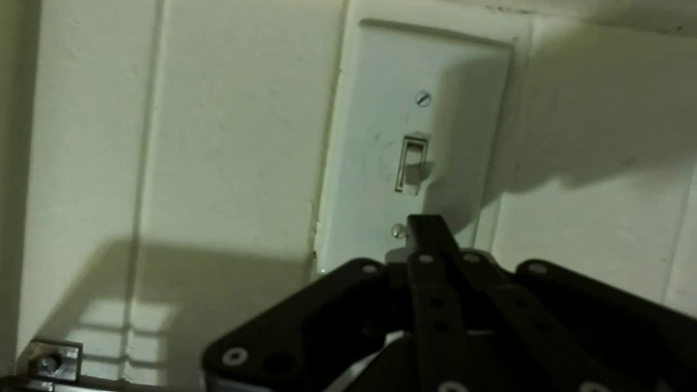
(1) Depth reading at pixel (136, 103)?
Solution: about 0.184 m
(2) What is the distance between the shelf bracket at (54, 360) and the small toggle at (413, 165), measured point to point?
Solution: about 0.194 m
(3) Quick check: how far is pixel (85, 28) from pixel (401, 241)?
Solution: about 0.173 m
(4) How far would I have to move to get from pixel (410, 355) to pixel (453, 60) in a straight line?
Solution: about 0.136 m
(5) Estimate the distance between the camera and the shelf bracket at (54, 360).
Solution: about 0.192 m
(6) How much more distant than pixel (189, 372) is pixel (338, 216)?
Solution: about 0.106 m
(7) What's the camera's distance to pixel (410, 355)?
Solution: about 0.085 m
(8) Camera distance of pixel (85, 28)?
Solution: about 0.181 m
